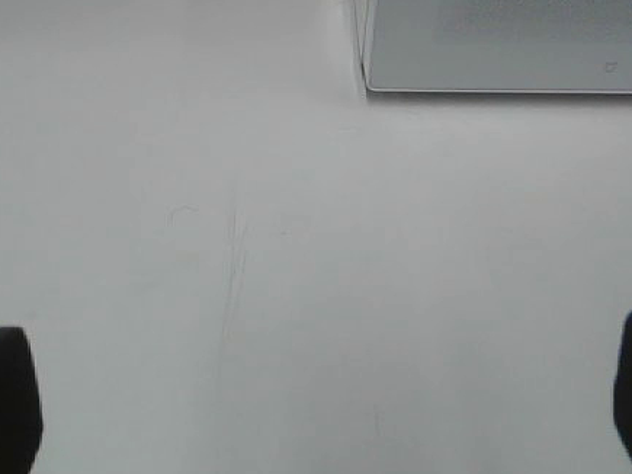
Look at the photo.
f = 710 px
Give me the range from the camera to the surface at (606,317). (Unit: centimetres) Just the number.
42

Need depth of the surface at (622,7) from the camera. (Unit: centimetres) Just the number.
47

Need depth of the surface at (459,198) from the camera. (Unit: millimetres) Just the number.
476

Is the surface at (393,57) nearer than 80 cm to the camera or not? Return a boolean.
True

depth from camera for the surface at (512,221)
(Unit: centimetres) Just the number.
46

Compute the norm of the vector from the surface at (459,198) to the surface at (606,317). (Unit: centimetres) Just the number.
12

